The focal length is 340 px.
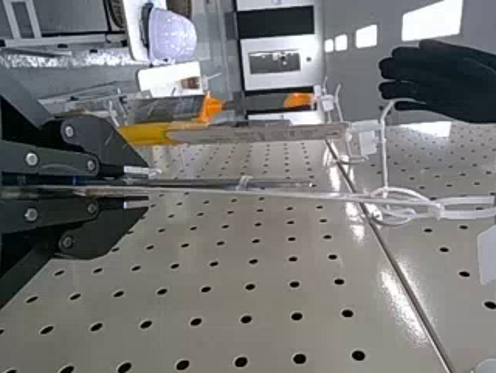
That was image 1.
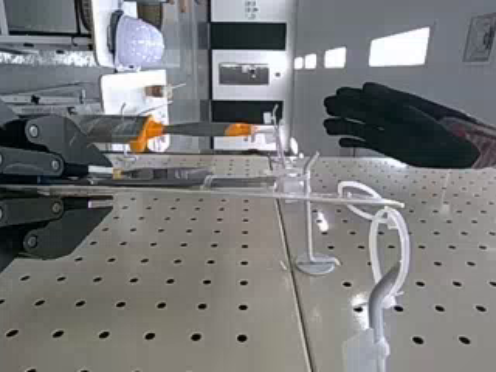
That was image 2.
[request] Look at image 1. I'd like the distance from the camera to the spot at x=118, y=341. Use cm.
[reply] Approximately 19.3 centimetres.
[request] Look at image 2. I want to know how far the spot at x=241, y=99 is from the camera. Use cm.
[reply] Approximately 516.0 centimetres.
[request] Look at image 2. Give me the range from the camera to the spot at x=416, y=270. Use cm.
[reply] Approximately 28.2 centimetres.
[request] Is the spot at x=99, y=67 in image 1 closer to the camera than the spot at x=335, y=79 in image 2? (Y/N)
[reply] Y.
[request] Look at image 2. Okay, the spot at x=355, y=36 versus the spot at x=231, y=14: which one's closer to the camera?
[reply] The spot at x=355, y=36.
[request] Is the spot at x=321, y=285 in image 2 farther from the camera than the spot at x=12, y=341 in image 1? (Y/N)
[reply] Y.
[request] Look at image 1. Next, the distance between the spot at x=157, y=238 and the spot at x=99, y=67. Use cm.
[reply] Approximately 251.3 centimetres.
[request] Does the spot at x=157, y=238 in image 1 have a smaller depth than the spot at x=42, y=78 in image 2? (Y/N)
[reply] Y.
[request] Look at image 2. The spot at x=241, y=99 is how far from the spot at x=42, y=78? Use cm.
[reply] Approximately 335.2 centimetres.
